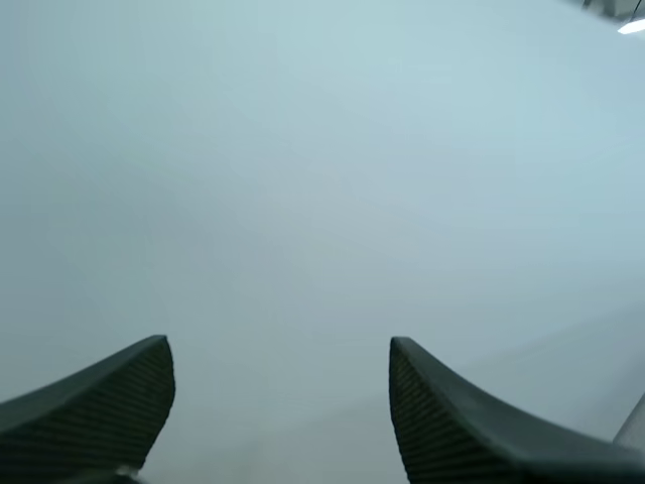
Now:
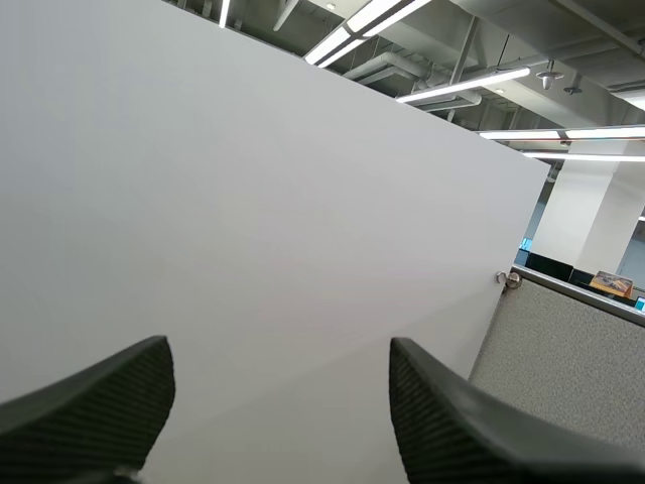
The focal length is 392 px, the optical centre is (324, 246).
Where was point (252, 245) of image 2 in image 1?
[398, 209]
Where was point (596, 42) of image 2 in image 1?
out of view
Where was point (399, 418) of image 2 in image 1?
on the gripper
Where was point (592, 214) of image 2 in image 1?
out of view
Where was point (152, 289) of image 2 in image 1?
[275, 257]
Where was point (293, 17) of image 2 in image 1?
out of view
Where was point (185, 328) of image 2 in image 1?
[309, 305]
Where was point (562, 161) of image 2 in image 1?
out of view
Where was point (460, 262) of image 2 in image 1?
out of view
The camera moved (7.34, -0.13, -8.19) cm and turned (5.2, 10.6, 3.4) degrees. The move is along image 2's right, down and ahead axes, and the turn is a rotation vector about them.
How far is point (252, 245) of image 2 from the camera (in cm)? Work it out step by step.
Same point in image 1: (398, 209)
Lens distortion: small
Without the rotation = (398, 209) rotated by (-5.2, -10.6, -3.4) degrees = (323, 243)
Disparity in x = 323 − 252 = 71 px
Pixels from centre = 323 − 324 = -1 px
Depth = (focal length × move right − pixels from centre × move ahead) / disparity = (392 × 7.34 − (-1) × (-8.19)) / 71 = (2877.28 − 8.19) / 71 = 2869.09 / 71 = 40.4 cm
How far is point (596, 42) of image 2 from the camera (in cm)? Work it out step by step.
Same point in image 1: out of view, so can't triangulate
Depth by eye ≈ 221.4 cm
